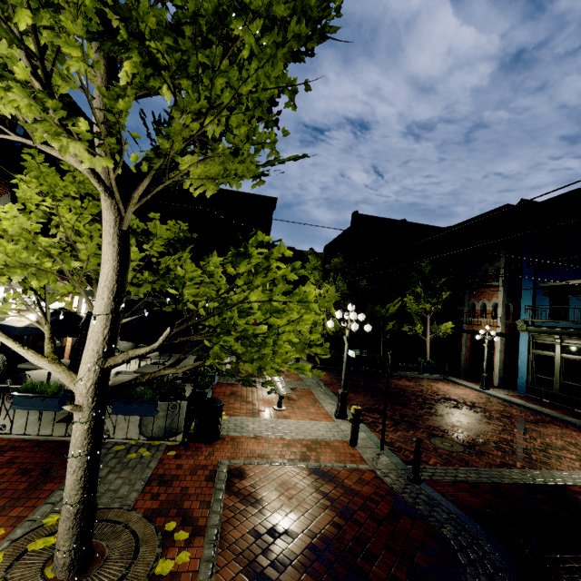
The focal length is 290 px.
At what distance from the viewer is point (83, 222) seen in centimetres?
372

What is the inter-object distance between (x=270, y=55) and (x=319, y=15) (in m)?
0.76

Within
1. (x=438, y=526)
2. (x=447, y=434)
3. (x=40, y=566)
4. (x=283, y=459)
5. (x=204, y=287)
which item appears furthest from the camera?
(x=447, y=434)

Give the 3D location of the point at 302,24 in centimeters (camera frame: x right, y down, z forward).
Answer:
(11, -230, 252)

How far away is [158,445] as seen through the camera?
20.9 ft

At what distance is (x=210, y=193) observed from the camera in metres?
3.38

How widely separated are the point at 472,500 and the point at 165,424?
6562 millimetres

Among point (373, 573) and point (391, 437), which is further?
point (391, 437)

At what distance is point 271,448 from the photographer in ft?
22.4

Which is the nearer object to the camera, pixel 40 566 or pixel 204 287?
pixel 204 287

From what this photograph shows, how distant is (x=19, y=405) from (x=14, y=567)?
139 inches

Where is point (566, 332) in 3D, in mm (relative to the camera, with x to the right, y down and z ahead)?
(13939, 2129, 14648)

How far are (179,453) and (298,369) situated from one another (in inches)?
183

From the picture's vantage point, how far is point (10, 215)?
3.20 meters

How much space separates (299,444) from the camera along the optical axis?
23.6ft

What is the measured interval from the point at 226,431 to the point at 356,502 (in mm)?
3611

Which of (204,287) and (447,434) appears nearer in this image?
(204,287)

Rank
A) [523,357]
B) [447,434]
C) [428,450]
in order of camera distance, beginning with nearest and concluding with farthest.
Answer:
[428,450]
[447,434]
[523,357]

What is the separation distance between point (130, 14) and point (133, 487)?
611cm

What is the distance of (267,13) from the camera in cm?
275

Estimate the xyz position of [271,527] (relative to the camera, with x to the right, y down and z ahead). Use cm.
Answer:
(-28, 354, 433)

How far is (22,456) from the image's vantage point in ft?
17.9

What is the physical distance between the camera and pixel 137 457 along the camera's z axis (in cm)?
577
